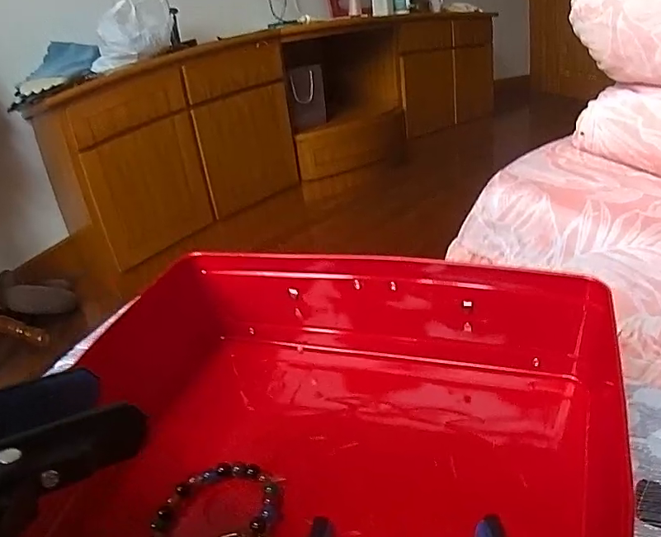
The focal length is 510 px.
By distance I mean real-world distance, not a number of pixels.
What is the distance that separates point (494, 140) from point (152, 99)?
1601 millimetres

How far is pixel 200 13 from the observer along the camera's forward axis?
1.88 metres

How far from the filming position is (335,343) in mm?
305

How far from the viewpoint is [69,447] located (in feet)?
0.39

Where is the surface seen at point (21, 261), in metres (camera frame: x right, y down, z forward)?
(-1.152, -0.103, 1.657)

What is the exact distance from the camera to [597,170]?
26.59 inches

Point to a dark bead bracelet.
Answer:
(216, 506)

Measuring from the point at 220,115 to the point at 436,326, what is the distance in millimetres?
1501

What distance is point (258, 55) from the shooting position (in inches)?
64.31

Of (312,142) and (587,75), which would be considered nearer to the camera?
(312,142)

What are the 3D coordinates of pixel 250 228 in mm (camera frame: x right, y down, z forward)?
(-267, -138, 1689)

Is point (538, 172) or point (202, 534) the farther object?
point (538, 172)

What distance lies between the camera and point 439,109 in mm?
2370

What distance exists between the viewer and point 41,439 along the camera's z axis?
0.12 metres

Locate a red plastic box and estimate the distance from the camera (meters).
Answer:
(455, 300), 0.261 meters

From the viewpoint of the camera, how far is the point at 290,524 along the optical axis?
0.673ft

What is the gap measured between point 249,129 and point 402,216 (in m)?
0.60

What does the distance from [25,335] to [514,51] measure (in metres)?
3.63
